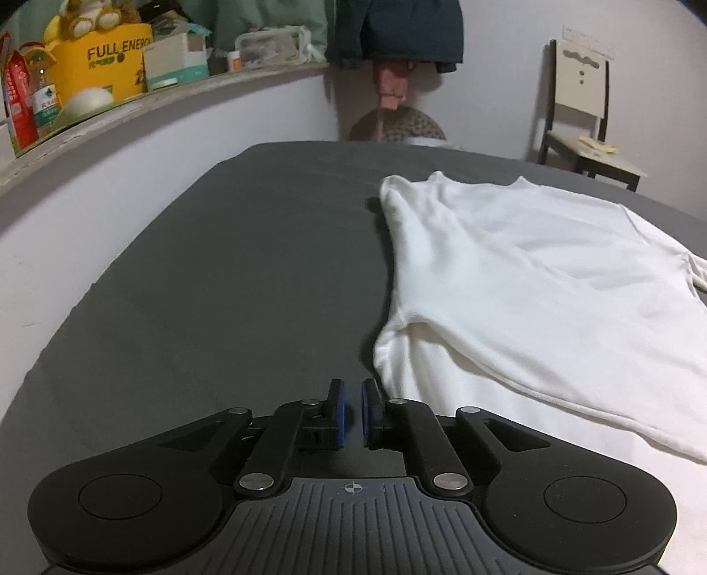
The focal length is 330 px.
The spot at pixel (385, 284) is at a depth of 0.260 m.
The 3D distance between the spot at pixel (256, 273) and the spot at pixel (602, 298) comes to 0.318 m.
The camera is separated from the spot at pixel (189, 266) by 0.279 m.
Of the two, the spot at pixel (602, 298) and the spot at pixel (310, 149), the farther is the spot at pixel (310, 149).
